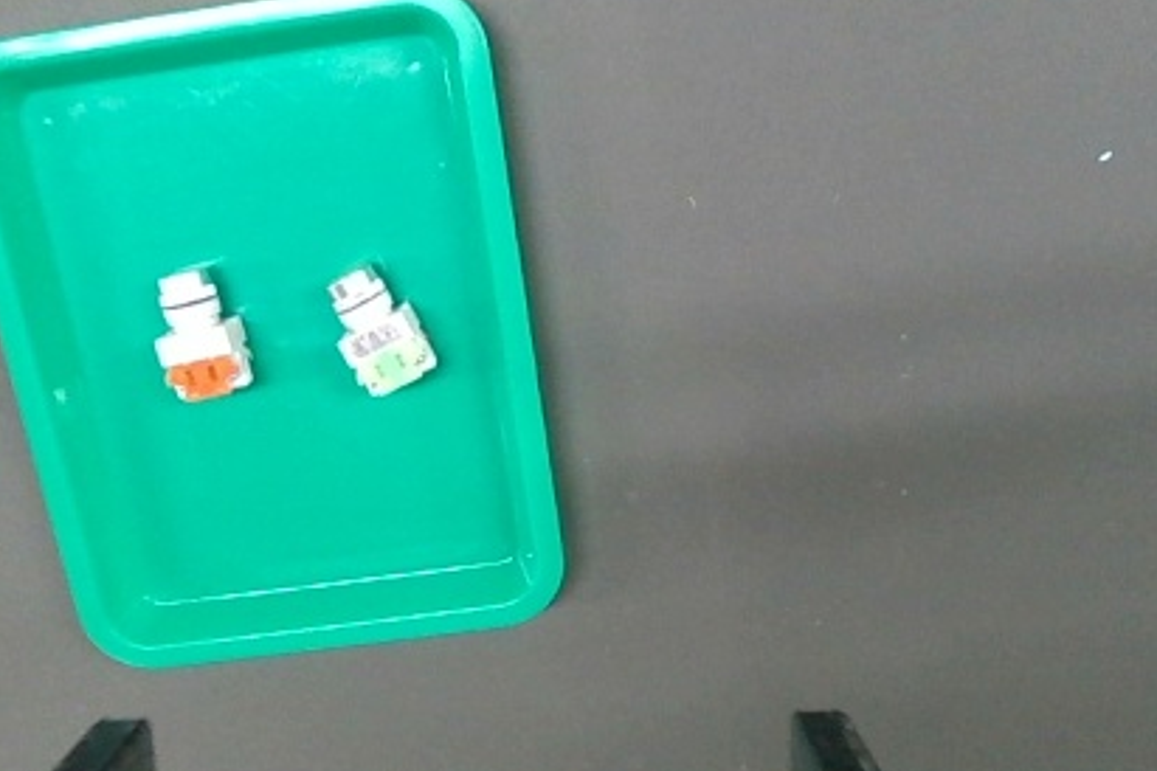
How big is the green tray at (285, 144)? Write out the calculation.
True span ≈ 33.0 cm
Edges: (205, 12), (302, 649)
Apparent span = √((302 - 205)² + (649 - 12)²) = 644 px
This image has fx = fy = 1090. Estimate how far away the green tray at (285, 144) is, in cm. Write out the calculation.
Depth = focal length × true span / apparent span = 1090 × 33.0 / 644 = 55.9 cm
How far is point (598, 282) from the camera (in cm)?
56.4
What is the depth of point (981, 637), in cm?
61.6
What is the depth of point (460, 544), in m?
0.601
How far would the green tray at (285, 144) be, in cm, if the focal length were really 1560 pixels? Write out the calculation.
Depth = focal length × true span / apparent span = 1560 × 33.0 / 644 = 79.9 cm
